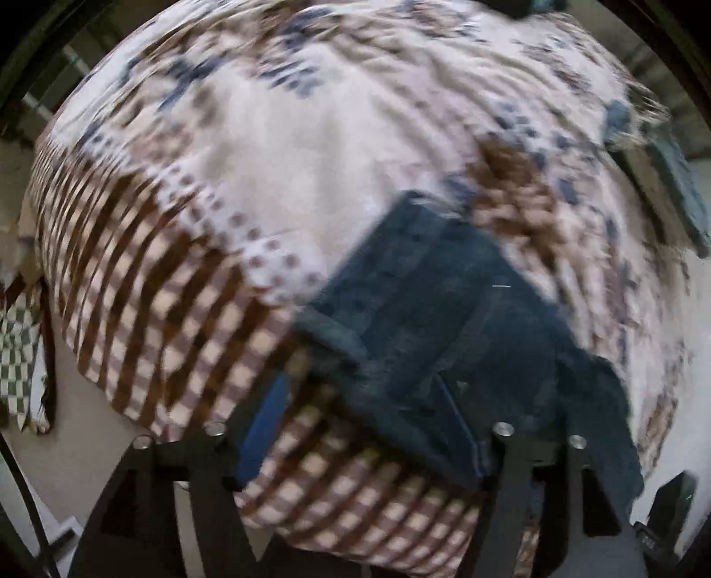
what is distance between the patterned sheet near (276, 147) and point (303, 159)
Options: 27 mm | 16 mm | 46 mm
27 mm
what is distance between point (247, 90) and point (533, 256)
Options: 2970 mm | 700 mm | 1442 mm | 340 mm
340 mm
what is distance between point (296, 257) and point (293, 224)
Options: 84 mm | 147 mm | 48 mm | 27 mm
27 mm
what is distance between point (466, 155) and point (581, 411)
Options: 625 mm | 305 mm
305 mm
